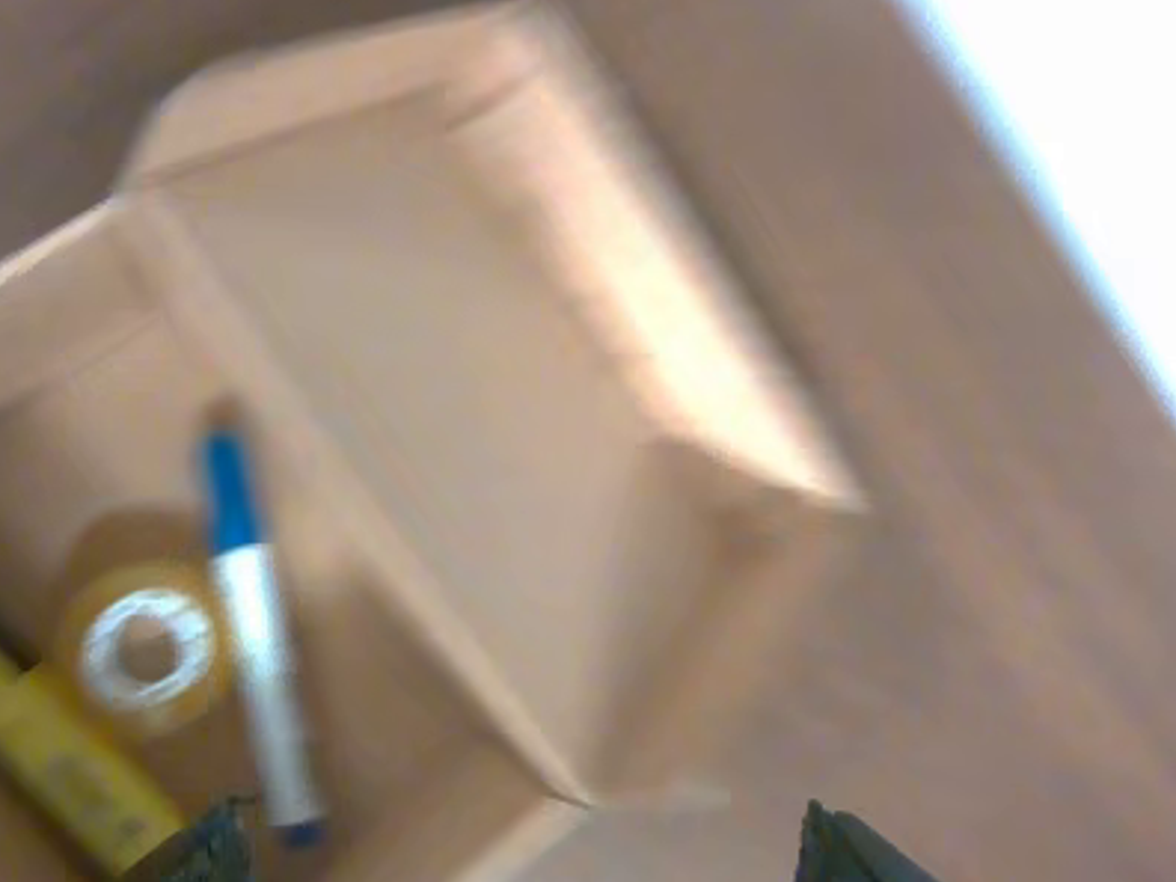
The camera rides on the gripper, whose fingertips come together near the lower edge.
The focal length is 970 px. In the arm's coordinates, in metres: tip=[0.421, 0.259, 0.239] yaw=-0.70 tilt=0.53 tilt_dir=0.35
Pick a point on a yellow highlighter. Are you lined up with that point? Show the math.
Yellow highlighter: at (96, 791)
Where the gripper would land: (332, 624)
Error right in the image ≈ -0.074 m
Error up in the image ≈ -0.050 m
Image right, in the arm's axes = (cos(yaw), sin(yaw)) = (cos(-0.70), sin(-0.70)) = (0.765, -0.644)
Image up, in the arm's axes = (-sin(yaw), cos(yaw)) = (0.644, 0.765)
Move = error right × image right + error up × image up = -0.074 × (0.765, -0.644) + (-0.050) × (0.644, 0.765) = (-0.089, 0.009) m
Target = tip + move = (0.421, 0.259) + (-0.089, 0.009) = (0.332, 0.268) m
Distance to move = √((-0.089)² + 0.009²) = 0.089 m
Lined up (within 0.02 m)? 0.089 ≥ 0.02, so no
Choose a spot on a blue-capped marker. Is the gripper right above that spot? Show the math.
Blue-capped marker: at (239, 553)
Where the gripper would land: (332, 624)
Error right in the image ≈ -0.031 m
Error up in the image ≈ 0.025 m
Image right, in the arm's axes = (cos(yaw), sin(yaw)) = (cos(-0.70), sin(-0.70)) = (0.765, -0.644)
Image up, in the arm's axes = (-sin(yaw), cos(yaw)) = (0.644, 0.765)
Move = error right × image right + error up × image up = -0.031 × (0.765, -0.644) + 0.025 × (0.644, 0.765) = (-0.008, 0.039) m
Target = tip + move = (0.421, 0.259) + (-0.008, 0.039) = (0.413, 0.298) m
Distance to move = √((-0.008)² + 0.039²) = 0.040 m
Lined up (within 0.02 m)? 0.040 ≥ 0.02, so no
